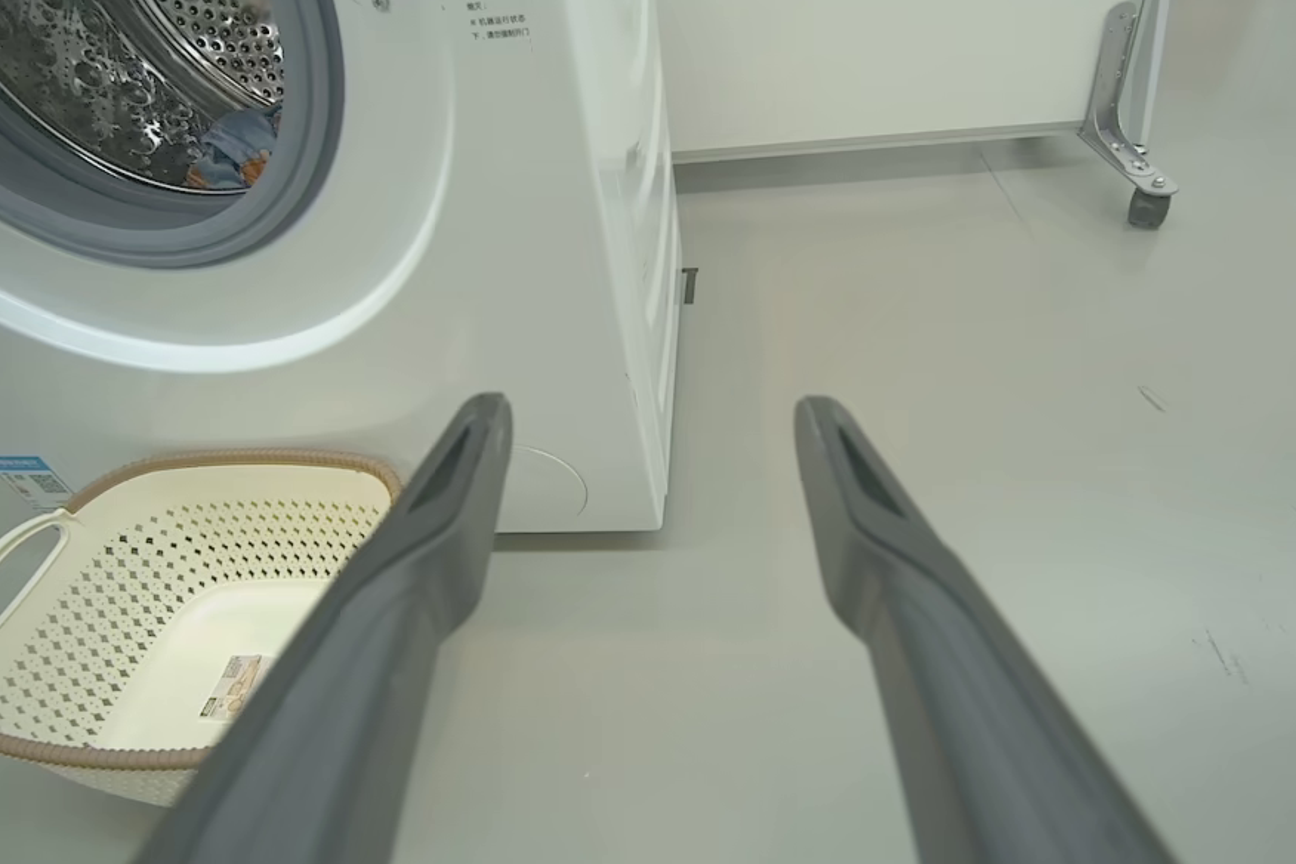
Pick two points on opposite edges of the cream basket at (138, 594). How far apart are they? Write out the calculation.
Physical size: about 22.5 cm
Edges: (18, 758), (245, 451)
Size in pixels = sqrt((245 - 18)^2 + (758 - 451)^2) = 382 px
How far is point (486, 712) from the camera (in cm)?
51.1
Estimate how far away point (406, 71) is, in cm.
36.8
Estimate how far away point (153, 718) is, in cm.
52.9
